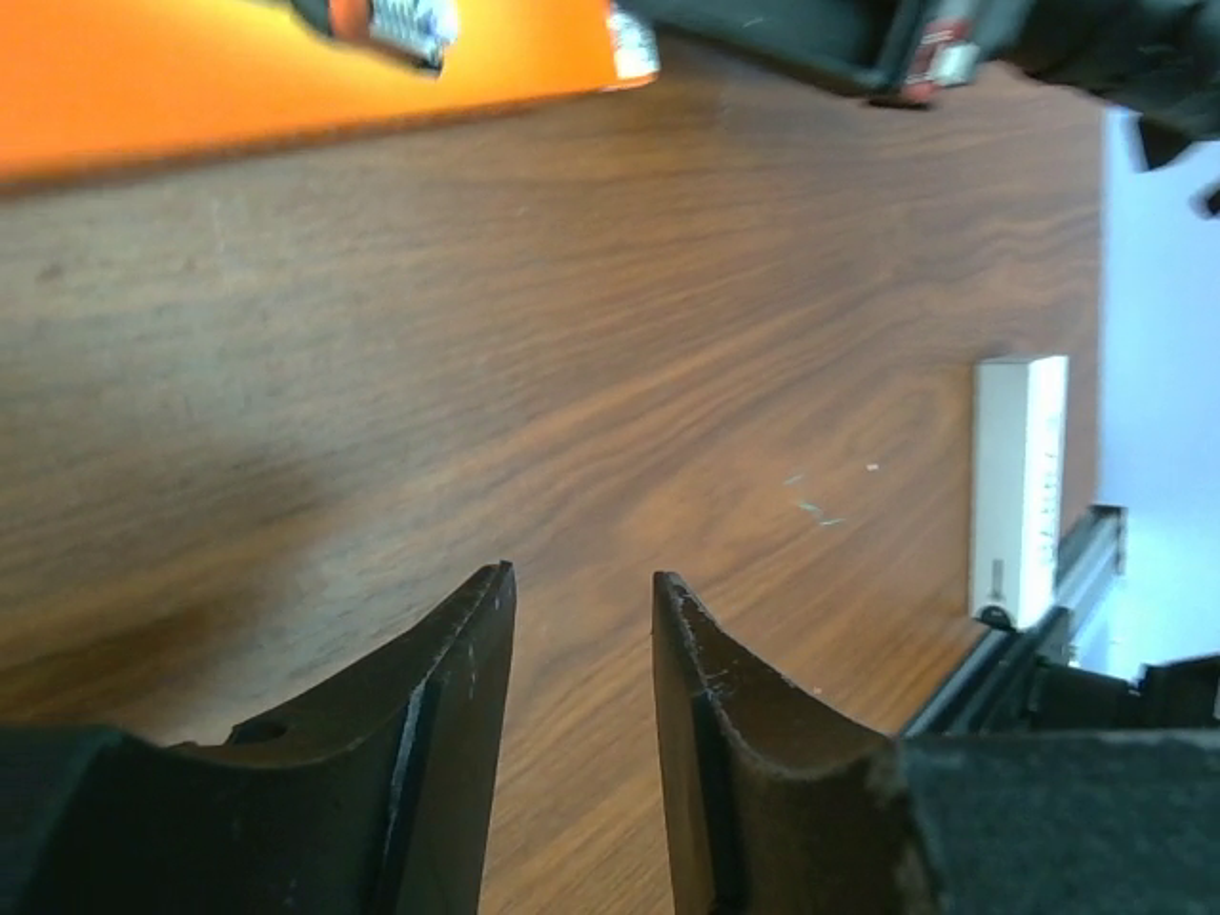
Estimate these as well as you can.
To get the orange box near (111, 81) centred in the shot as soon as possible, should the camera turn left or right?
[A] left
[B] right
Answer: [A]
Swinging the camera left or right: which one points it more at the white box near (1018, 389)?
[A] left
[B] right
Answer: [B]
